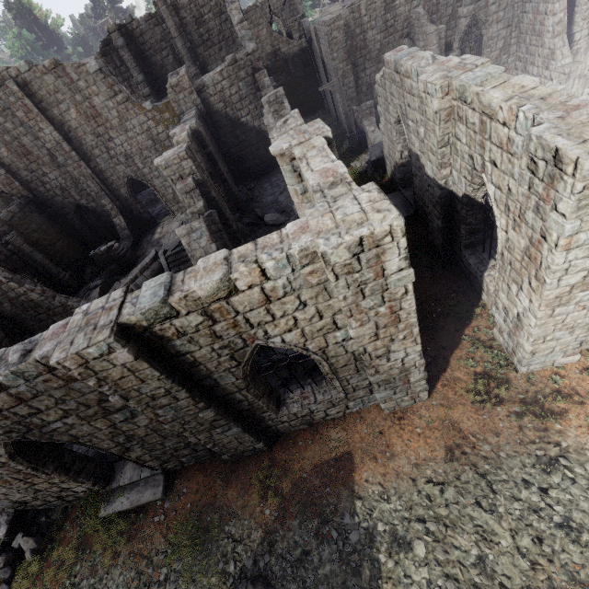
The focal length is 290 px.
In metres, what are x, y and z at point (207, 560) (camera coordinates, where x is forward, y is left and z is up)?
(7.55, 2.23, -6.81)

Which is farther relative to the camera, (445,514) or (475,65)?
(475,65)

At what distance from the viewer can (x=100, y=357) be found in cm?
514

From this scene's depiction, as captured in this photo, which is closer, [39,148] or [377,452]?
[377,452]

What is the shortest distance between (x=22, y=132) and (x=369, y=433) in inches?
1063

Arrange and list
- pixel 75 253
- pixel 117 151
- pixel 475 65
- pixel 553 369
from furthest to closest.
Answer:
pixel 75 253 → pixel 117 151 → pixel 553 369 → pixel 475 65

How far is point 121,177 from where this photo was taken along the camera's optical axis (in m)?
22.0

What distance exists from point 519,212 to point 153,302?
276 inches

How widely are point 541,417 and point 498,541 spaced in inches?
114

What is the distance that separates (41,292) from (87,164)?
10341 mm

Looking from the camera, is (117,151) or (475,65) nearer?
(475,65)

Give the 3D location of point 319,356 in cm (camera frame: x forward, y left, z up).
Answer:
(670, -58, -141)

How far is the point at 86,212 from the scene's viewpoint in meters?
23.6

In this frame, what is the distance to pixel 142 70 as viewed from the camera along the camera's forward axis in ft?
81.5

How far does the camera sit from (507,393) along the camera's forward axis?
7.77 meters

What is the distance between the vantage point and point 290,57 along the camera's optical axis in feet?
104

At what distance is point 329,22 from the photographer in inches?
786

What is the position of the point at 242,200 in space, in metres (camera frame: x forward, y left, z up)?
(19.91, 3.51, 6.38)

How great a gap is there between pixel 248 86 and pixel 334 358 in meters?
20.2

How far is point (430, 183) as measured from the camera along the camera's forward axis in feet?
33.4

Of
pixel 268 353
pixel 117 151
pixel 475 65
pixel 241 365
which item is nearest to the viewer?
pixel 241 365

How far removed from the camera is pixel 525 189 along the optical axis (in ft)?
17.4

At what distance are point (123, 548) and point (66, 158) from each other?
23.1 meters
